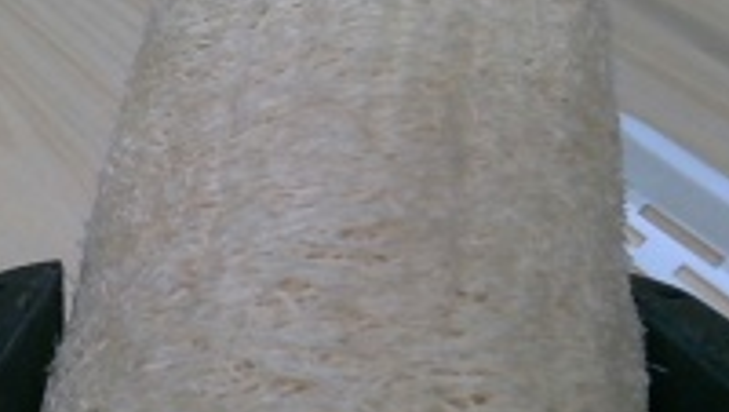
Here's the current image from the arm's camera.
**Question:** how far away is pixel (x=52, y=1) from the camera in this shot
**Answer:** 23.8 centimetres

**Question:** Estimate the camera's range to the pale tan loofah sponge seen at (x=351, y=293).
**Answer:** 5.8 centimetres

**Question:** For this image, determine the depth of pixel (x=41, y=216).
**Answer:** 19.2 centimetres

**Question:** Find the distance between pixel (x=202, y=264) and the camera.
**Answer:** 6.0 centimetres

**Question:** Does pixel (x=34, y=114) or pixel (x=665, y=20) sit farther from the camera?
**Answer:** pixel (x=665, y=20)

**Question:** How far away from the viewer does pixel (x=147, y=406) sit?
**Answer:** 5.6 centimetres

**Question:** How far does the camera sit from pixel (x=672, y=253)?
**Answer:** 20.3 centimetres

**Question:** I'd like to know the distance between the pale tan loofah sponge seen at (x=351, y=293) and pixel (x=147, y=406).
**Answer:** 1.7 centimetres

